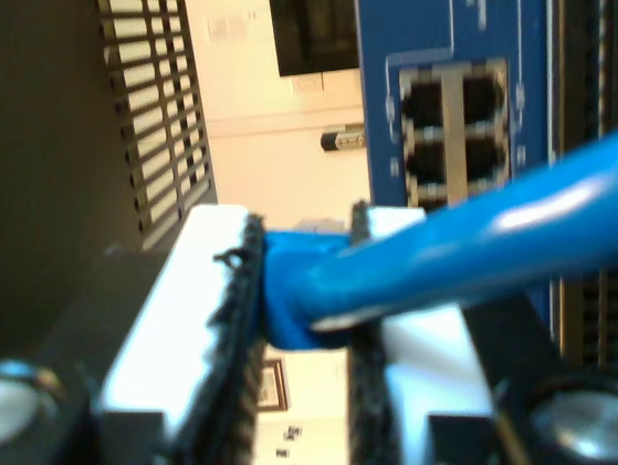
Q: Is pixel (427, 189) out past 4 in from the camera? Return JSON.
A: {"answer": true}
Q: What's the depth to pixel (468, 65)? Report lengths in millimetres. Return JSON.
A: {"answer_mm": 163}
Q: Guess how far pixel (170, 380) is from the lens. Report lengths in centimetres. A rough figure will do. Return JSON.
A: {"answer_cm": 7}
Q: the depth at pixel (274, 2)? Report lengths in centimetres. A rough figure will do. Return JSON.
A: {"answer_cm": 246}
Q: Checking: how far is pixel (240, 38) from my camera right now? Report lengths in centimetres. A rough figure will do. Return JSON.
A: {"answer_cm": 261}
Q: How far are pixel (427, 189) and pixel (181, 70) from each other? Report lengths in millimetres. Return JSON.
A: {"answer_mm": 399}
